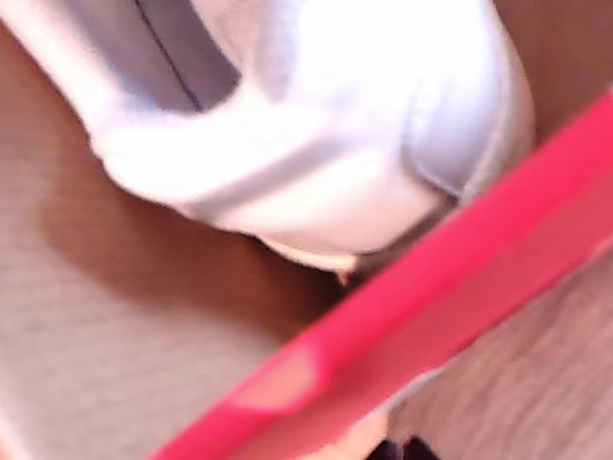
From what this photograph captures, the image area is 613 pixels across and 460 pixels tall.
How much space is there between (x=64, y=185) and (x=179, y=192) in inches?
0.95

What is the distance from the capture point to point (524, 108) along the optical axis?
0.570 ft

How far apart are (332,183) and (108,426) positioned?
0.052m

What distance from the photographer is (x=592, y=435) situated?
185 mm

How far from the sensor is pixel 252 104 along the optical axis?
128 millimetres

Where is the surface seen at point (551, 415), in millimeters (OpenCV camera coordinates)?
(58, 44, 189)

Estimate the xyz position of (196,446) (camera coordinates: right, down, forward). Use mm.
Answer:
(-13, 26, 98)

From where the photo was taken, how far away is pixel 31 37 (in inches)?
6.06

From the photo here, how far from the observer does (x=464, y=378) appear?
199mm

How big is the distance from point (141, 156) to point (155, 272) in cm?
2.3

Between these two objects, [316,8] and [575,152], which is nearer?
[575,152]

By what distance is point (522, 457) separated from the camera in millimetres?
192

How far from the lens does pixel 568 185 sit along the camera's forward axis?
7.6cm

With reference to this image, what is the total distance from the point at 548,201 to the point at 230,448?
0.157 feet

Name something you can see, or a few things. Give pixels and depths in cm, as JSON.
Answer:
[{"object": "red wall", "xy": [506, 247], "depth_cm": 8.1}]

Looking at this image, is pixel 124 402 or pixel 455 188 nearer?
pixel 124 402

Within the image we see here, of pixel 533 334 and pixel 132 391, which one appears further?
pixel 533 334

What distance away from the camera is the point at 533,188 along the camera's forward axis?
3.01 inches
